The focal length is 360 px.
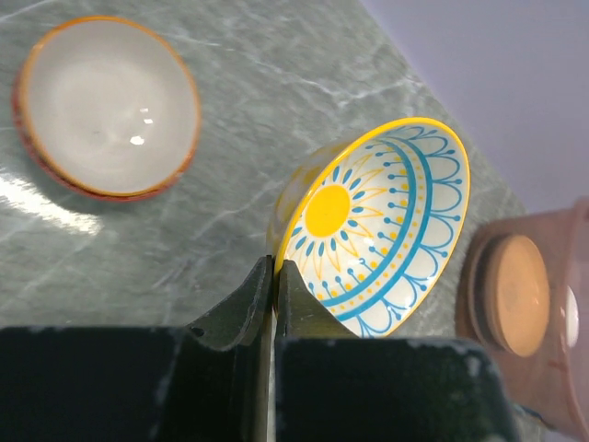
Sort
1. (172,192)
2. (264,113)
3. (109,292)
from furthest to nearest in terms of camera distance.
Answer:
(264,113) > (172,192) > (109,292)

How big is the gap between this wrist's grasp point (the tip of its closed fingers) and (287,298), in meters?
0.052

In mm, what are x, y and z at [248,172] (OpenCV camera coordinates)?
(-46, -53, 375)

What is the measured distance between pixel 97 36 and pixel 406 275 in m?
0.236

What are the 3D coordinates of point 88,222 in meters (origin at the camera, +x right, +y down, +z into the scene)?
(-0.163, -0.001, 0.285)

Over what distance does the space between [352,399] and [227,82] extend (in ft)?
1.246

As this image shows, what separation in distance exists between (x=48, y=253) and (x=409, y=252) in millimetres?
258

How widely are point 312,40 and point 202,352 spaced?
467mm

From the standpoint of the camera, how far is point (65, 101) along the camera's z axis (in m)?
0.233

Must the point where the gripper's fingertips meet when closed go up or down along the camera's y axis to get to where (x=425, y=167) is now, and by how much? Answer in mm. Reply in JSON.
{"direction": "up", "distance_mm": 47}

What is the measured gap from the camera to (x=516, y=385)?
1.721ft

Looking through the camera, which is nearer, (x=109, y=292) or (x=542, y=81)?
(x=109, y=292)

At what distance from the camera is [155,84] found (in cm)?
26.1

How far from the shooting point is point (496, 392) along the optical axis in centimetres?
3.2

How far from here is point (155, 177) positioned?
0.882 ft

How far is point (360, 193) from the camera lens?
0.675ft

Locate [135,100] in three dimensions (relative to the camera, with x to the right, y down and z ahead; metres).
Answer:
(-0.116, -0.090, 0.263)

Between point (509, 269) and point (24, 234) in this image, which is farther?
point (509, 269)

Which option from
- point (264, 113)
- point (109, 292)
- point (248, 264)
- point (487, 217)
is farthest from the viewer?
point (487, 217)

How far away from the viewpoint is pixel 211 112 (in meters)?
0.354

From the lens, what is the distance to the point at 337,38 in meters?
0.468

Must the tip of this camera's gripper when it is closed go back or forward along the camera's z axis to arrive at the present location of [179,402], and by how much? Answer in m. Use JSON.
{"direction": "back", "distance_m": 0.111}

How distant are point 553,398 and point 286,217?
0.526 meters

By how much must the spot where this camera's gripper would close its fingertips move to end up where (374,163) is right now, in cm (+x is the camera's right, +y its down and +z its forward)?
(4.9, -4.9, 4.2)

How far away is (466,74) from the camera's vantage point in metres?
0.550

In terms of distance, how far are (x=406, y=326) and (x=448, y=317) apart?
0.360 ft

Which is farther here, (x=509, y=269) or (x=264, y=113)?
(x=509, y=269)
